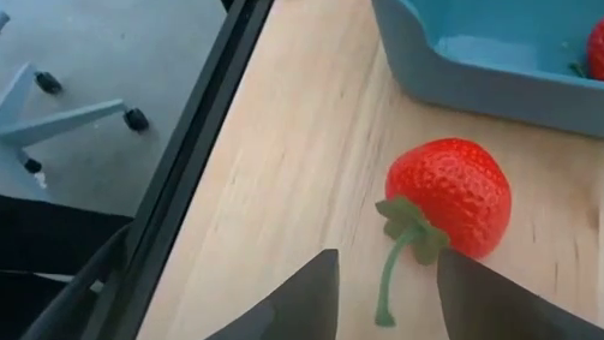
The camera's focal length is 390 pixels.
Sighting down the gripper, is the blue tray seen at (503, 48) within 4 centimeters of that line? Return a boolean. False
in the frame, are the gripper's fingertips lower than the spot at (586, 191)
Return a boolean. True.
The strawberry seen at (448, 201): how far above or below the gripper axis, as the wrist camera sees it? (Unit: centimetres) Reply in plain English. Approximately 1.5 centimeters up.
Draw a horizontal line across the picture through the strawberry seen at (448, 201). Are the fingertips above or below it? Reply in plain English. The fingertips appear below the strawberry seen at (448, 201) in the picture.
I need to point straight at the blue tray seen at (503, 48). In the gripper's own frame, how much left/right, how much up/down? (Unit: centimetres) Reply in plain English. Shift 5.1 centimeters right and 5.6 centimeters up.
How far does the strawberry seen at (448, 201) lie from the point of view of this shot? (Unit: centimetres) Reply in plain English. 11.2 centimeters, roughly.
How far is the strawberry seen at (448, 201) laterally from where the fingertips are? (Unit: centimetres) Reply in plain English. It's 1.5 centimeters right.
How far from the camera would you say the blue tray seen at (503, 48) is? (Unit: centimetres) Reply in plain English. Its depth is about 16.5 centimeters.
